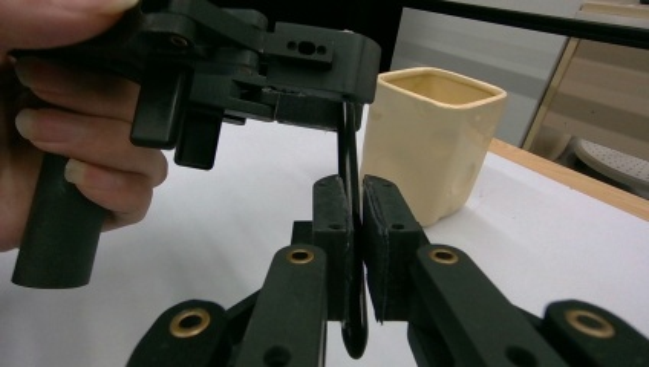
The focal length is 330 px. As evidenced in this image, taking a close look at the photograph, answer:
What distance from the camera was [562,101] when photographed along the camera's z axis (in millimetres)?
1227

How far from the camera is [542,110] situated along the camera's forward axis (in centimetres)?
128.6

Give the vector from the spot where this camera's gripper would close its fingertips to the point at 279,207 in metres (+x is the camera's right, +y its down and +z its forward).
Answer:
(-0.047, 0.012, 0.179)

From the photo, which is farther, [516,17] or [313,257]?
[516,17]

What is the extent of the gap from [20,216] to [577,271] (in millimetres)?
347

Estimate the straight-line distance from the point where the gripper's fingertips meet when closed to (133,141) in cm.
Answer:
7.9

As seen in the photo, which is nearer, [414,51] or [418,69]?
[418,69]

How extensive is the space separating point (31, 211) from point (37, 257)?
20 millimetres

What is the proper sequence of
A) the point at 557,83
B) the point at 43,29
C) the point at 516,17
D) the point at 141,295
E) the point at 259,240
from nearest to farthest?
the point at 43,29
the point at 141,295
the point at 259,240
the point at 516,17
the point at 557,83

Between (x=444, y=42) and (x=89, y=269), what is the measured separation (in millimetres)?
1585

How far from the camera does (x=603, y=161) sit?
4.948 feet

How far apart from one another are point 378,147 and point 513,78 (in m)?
1.30

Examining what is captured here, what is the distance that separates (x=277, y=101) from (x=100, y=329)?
0.16 metres

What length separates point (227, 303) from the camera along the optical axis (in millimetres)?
208

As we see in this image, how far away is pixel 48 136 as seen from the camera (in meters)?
0.13

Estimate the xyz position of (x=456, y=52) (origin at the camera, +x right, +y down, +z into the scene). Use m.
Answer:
(0.574, -0.565, 1.418)

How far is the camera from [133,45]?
104mm

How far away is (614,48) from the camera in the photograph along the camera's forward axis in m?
1.07

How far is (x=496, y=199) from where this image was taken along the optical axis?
1.063 ft

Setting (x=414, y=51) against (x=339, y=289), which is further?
(x=414, y=51)

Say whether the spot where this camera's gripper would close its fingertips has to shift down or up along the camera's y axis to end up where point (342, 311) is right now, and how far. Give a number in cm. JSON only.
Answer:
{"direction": "down", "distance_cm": 2.1}

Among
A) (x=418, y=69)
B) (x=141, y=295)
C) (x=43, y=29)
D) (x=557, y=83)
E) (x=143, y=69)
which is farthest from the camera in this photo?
(x=557, y=83)

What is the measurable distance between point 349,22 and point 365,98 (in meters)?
1.24

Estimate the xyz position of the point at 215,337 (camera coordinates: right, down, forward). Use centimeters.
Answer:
(-1.7, 2.4, 5.3)

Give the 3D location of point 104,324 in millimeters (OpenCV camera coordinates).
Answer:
(-126, 81, 191)

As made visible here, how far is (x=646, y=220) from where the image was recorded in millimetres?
335

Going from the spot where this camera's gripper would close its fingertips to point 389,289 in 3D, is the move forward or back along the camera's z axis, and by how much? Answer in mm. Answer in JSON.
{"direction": "back", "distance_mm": 34}
